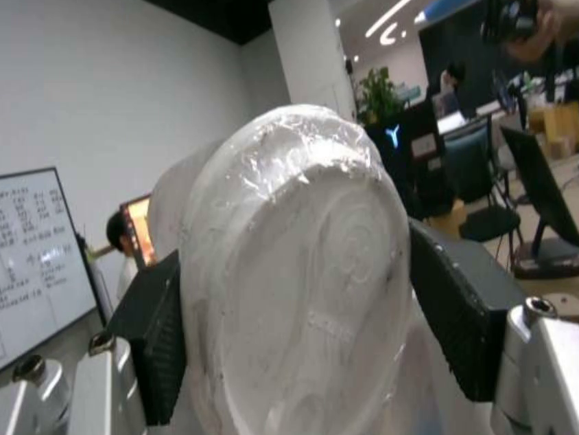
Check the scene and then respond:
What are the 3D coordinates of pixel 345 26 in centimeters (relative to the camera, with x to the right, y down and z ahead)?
(90.2, -232.3, 546.9)

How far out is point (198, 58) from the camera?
4.596 metres

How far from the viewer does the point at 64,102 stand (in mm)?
2630

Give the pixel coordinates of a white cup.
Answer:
[296, 280]

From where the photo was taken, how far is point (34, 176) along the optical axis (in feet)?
7.363

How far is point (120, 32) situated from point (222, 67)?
200.4 centimetres

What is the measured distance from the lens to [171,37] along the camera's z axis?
4114 millimetres

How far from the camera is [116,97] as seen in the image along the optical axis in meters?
3.149

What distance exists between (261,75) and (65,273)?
4010 millimetres

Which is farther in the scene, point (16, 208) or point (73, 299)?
point (73, 299)

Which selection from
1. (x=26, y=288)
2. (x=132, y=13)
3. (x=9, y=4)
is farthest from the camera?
(x=132, y=13)

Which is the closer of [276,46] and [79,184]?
[79,184]

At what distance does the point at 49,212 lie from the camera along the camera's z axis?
2.298m

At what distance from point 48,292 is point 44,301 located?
0.167ft

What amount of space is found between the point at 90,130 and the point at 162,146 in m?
0.891

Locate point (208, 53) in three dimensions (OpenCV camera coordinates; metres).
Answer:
(-1.186, -1.798, 4.850)

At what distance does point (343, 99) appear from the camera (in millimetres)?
5141

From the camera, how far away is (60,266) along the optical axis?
7.592 feet
